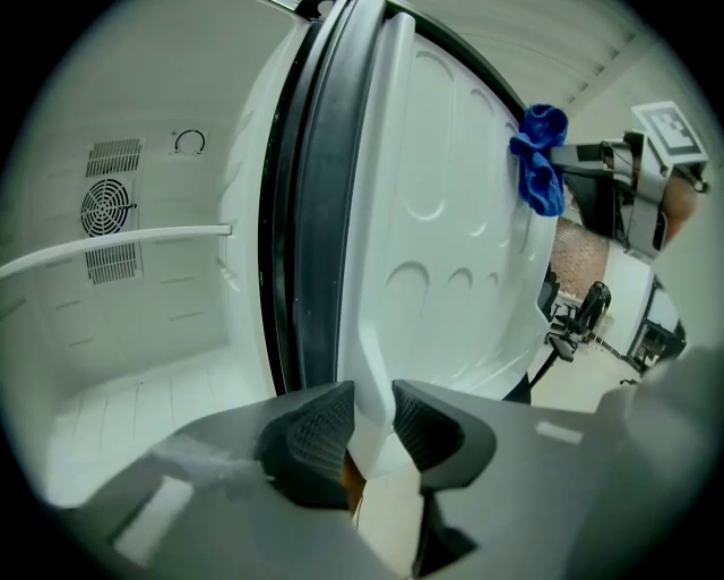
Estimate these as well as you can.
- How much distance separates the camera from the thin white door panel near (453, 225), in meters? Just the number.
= 0.120
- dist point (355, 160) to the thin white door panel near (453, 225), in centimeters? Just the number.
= 8.8
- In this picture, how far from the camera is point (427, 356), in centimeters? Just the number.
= 16.2
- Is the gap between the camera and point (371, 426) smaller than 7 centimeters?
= No
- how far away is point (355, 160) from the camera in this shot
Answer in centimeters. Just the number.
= 6.9
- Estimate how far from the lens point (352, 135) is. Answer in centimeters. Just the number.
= 6.2
